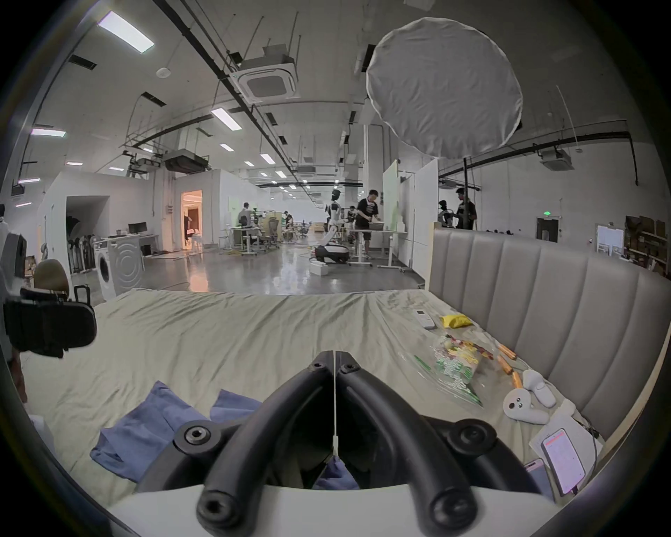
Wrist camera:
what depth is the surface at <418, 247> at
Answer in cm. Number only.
306.0
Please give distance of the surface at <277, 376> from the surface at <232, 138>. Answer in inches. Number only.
316.9
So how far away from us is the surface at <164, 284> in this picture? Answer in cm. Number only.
259.4
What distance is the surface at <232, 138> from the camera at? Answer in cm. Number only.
558.3
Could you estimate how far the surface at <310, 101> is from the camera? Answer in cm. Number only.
484.1
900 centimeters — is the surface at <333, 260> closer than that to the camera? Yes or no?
Yes
